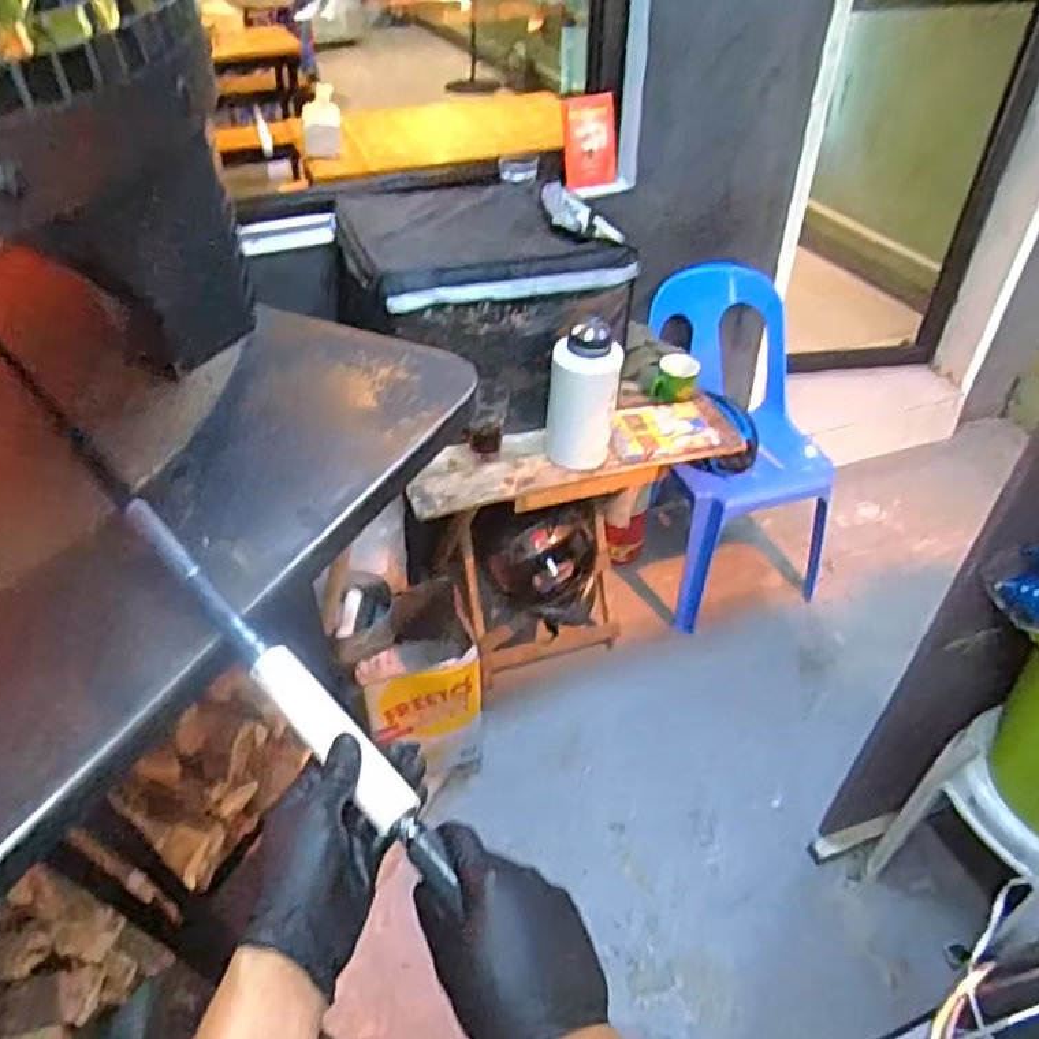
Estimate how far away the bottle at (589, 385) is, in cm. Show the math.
Edges: (591, 318), (577, 470)
Real size ≈ 27.8 cm
Apparent size = √((591 - 577)² + (470 - 318)²) = 153 px
Focal length ≈ 790 px
Depth = focal length · real size / apparent size = 790 · 27.8 / 153 = 143.5 cm
